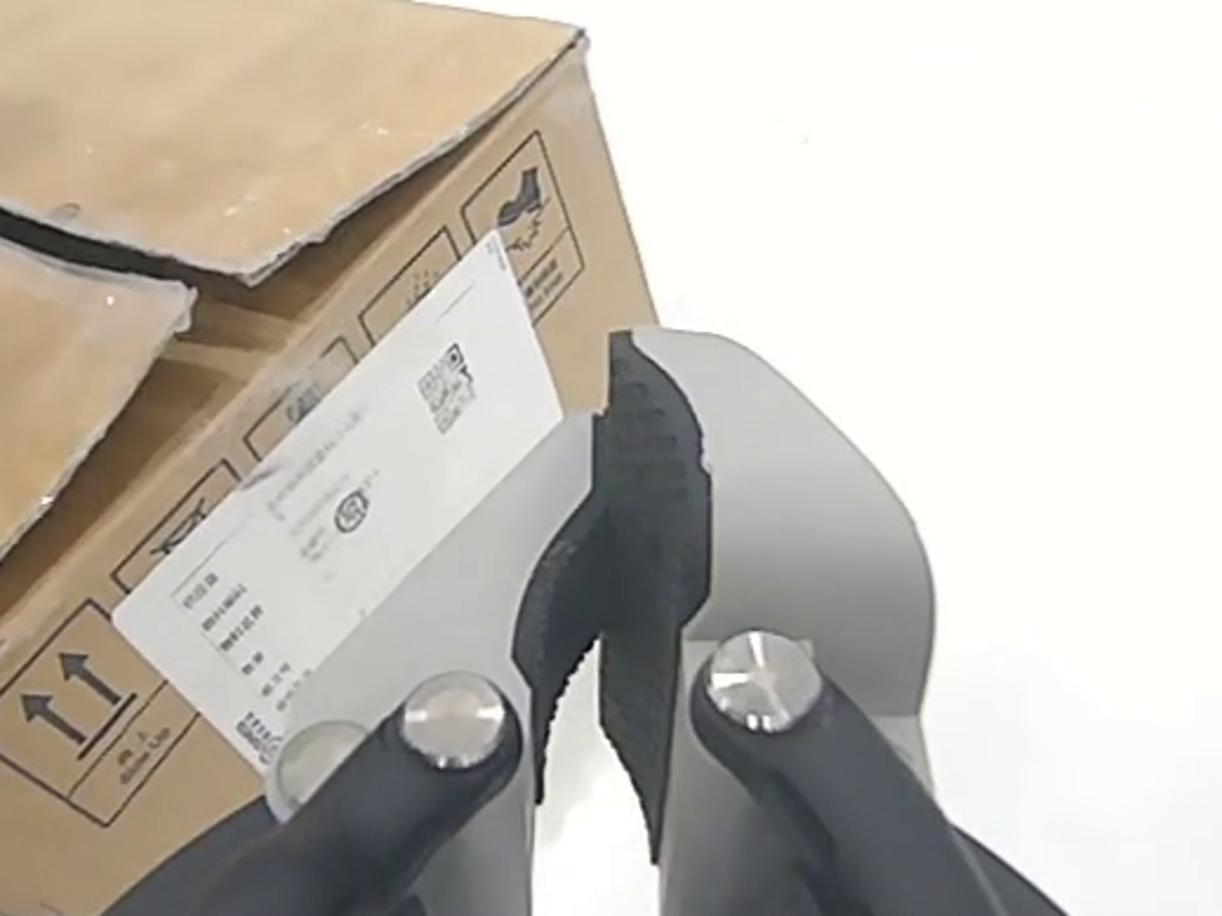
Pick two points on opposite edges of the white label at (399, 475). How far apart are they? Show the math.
Actual size ≈ 12.6 cm
Edge pixels: (184, 697), (534, 338)
Apparent size = √((534 - 184)² + (697 - 338)²) = 501 px
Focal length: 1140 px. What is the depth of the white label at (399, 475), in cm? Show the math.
Depth = focal length × actual size / apparent size = 1140 × 12.6 / 501 = 28.7 cm
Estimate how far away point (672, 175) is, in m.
0.504
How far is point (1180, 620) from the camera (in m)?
0.325
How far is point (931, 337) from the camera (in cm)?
41.2
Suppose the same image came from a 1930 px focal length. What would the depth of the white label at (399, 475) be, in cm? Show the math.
Depth = focal length × actual size / apparent size = 1930 × 12.6 / 501 = 48.5 cm
